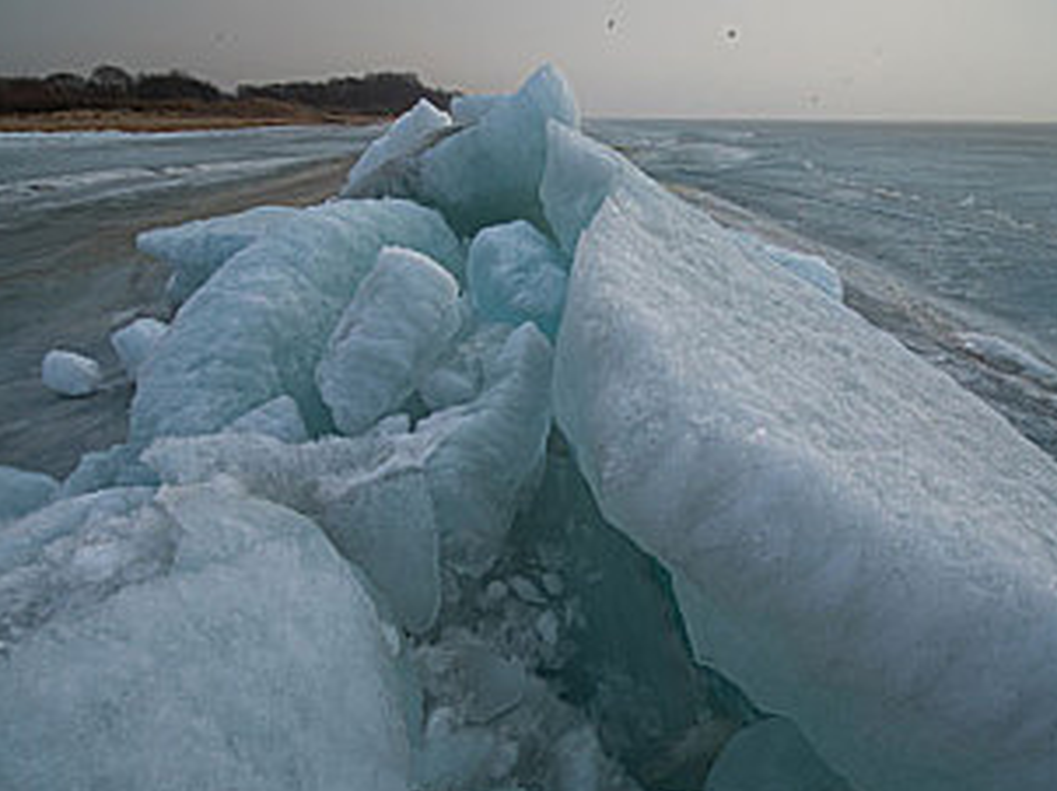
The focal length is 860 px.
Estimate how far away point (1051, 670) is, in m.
0.813
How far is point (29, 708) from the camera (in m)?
0.770
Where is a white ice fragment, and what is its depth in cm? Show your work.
Pixel: (274, 313)
Edge pixels: (131, 435), (414, 204)
Span in the image = √((414 − 131)² + (435 − 204)²) = 365 px
Actual span ≈ 68.5 cm
Distance from the camera = focal length × actual span ÷ span in the image = 860 × 68.5 ÷ 365 = 161.4 cm
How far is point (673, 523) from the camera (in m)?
0.904
